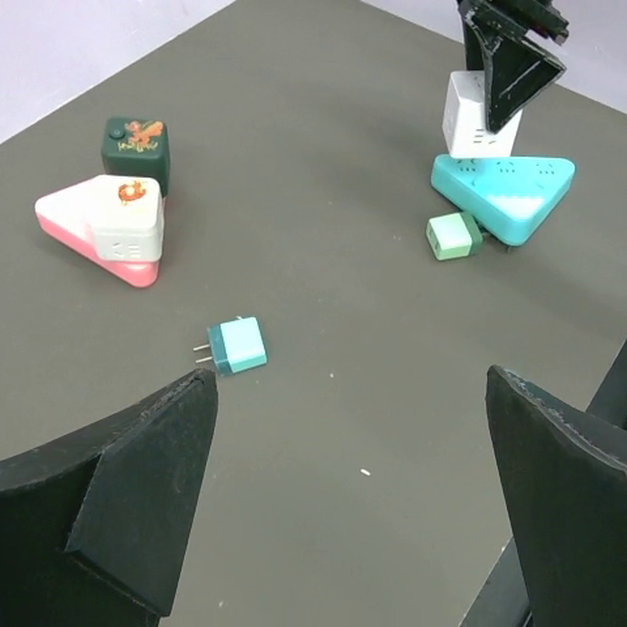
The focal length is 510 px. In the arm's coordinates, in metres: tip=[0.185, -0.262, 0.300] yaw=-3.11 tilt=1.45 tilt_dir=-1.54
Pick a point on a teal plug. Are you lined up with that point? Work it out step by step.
Teal plug: pixel (237, 345)
Going straight down, the gripper lands at: (353, 544)
Error right in the image ≈ -0.100 m
Error up in the image ≈ 0.155 m
Image right, in the arm's axes = (cos(yaw), sin(yaw)) = (cos(-3.11), sin(-3.11)) = (-1.000, -0.032)
Image up, in the arm's axes = (-sin(yaw), cos(yaw)) = (0.032, -1.000)
Move = error right · image right + error up · image up = -0.100 · (-1.000, -0.032) + 0.155 · (0.032, -1.000) = (0.105, -0.152) m
Goal = tip + move = (0.185, -0.262) + (0.105, -0.152) = (0.290, -0.414) m
Length of the move = √(0.105² + (-0.152)²) = 0.185 m
Lined up (within 0.02 m)? 0.185 ≥ 0.02, so no
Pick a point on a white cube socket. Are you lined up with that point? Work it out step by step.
White cube socket: pixel (123, 214)
Going straight down, the gripper lands at: (353, 544)
Error right in the image ≈ -0.196 m
Error up in the image ≈ 0.245 m
Image right, in the arm's axes = (cos(yaw), sin(yaw)) = (cos(-3.11), sin(-3.11)) = (-1.000, -0.032)
Image up, in the arm's axes = (-sin(yaw), cos(yaw)) = (0.032, -1.000)
Move = error right · image right + error up · image up = -0.196 · (-1.000, -0.032) + 0.245 · (0.032, -1.000) = (0.204, -0.239) m
Goal = tip + move = (0.185, -0.262) + (0.204, -0.239) = (0.389, -0.501) m
Length of the move = √(0.204² + (-0.239)²) = 0.314 m
Lined up (within 0.02 m)? 0.314 ≥ 0.02, so no
